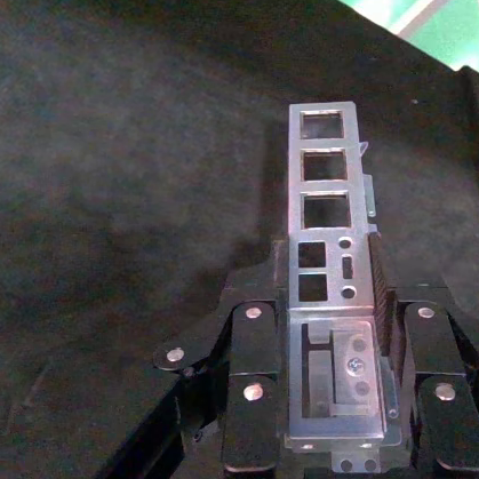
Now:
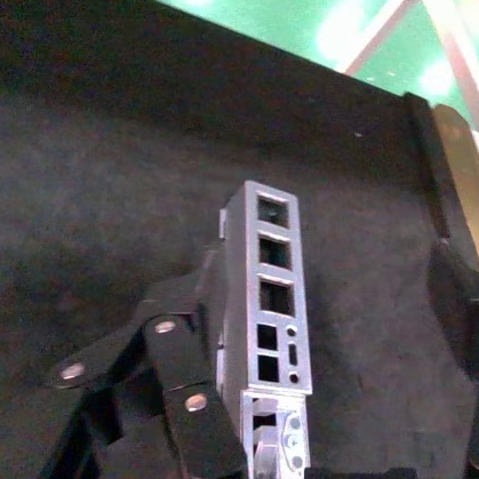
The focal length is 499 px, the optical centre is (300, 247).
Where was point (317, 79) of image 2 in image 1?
[378, 40]
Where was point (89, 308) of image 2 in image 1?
[142, 233]
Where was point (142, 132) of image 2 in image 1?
[205, 62]
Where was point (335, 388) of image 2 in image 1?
hidden
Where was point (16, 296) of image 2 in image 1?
[70, 210]
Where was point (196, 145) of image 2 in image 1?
[257, 85]
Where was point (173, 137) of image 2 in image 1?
[235, 73]
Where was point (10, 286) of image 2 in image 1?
[65, 199]
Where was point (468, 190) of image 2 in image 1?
out of view
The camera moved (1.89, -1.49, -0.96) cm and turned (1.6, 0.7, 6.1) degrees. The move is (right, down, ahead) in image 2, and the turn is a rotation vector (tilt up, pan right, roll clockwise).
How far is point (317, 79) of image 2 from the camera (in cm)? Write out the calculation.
Same point in image 1: (378, 40)
Lens distortion: small
With the camera's turn undone = (378, 40) rotated by (-1.6, -0.7, -6.1) degrees = (350, 50)
Shift in x = 350 - 317 = 33 px
Pixels from centre = 350 - 300 = 50 px
Depth = (focal length * move right - pixels from centre * move ahead) / shift = (499 * 1.89 - 50 * (-0.96)) / 33 = (943.11 - (-48)) / 33 = 991.11 / 33 = 30.0 cm
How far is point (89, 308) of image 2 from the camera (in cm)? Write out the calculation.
Same point in image 1: (142, 233)
Lens distortion: small
With the camera's turn undone = (142, 233) rotated by (-1.6, -0.7, -6.1) degrees = (135, 264)
Shift in x = 135 - 89 = 46 px
Pixels from centre = 135 - 300 = -165 px
Depth = (focal length * move right - pixels from centre * move ahead) / shift = (499 * 1.89 - (-165) * (-0.96)) / 46 = (943.11 - 158.4) / 46 = 784.71 / 46 = 17.1 cm
